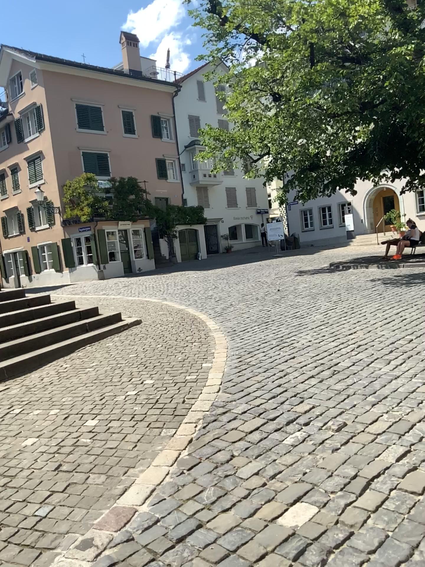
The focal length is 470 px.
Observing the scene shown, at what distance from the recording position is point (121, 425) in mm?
3650

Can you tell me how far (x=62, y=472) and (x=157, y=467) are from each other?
0.61 m

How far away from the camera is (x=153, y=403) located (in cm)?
403

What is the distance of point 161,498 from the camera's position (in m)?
2.55

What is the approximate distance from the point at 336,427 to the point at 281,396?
728mm

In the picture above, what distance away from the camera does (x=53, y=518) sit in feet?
8.09

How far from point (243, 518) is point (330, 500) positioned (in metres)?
0.43

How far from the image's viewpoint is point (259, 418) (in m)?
3.46

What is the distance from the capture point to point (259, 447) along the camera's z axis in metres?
3.02

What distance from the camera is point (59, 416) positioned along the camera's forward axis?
396cm

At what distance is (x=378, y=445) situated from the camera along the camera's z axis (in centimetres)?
281

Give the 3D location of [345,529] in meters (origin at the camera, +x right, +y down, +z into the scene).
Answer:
(0.58, 1.10, 2.09)

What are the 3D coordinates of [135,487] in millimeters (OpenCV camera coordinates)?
(-445, 1167, 2682)

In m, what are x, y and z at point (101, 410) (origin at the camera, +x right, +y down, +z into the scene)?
(-0.96, 1.10, 4.05)

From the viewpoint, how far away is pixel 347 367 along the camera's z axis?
4.18 meters
